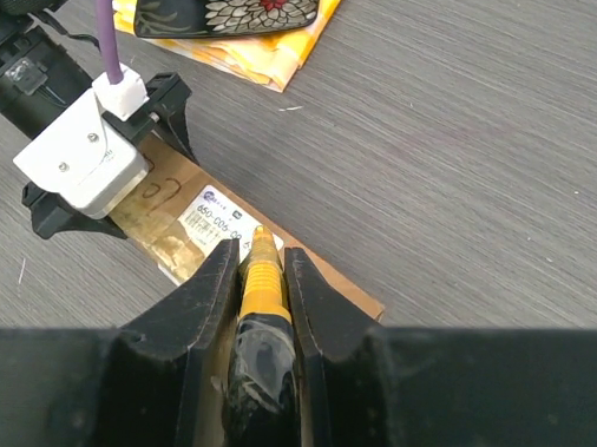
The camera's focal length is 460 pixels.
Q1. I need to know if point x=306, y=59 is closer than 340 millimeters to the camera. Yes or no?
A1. No

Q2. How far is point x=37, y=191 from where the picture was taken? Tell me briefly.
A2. Around 292 millimeters.

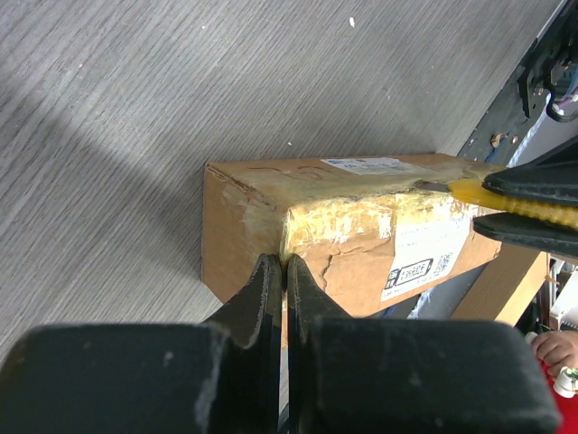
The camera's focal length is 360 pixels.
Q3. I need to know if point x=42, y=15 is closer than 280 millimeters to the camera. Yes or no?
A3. Yes

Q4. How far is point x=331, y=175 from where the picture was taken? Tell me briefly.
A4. Around 186 millimeters.

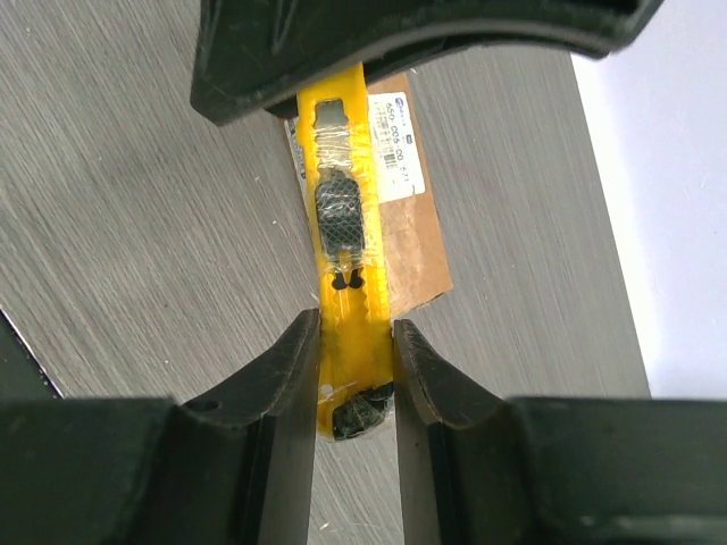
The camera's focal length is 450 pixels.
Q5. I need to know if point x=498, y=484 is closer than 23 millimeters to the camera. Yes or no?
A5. No

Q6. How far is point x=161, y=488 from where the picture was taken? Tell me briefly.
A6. Around 37 millimeters.

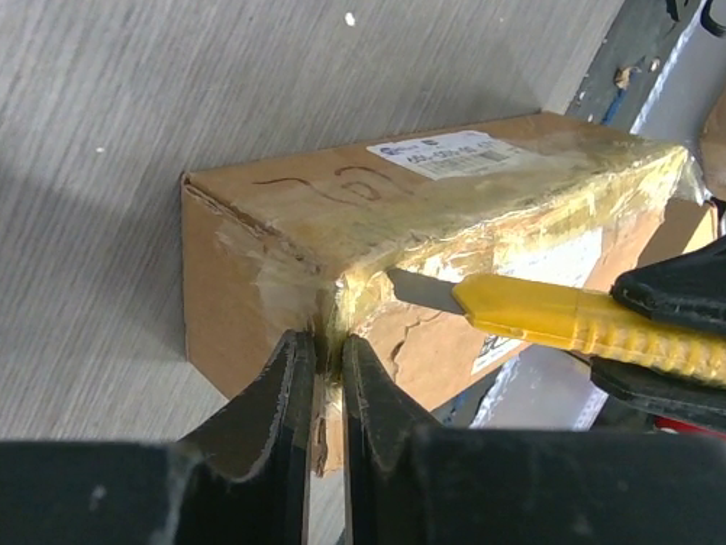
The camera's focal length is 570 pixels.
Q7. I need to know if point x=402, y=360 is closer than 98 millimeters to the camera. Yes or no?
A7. No

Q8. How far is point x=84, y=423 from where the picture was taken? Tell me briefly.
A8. Around 181 millimeters.

